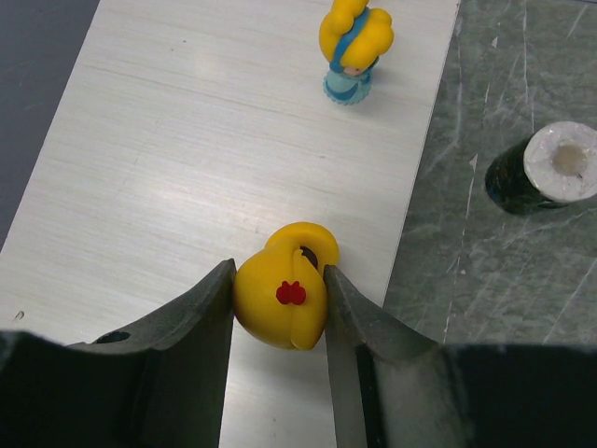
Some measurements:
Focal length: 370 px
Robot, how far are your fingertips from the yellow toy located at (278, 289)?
Roughly 0.026 metres.

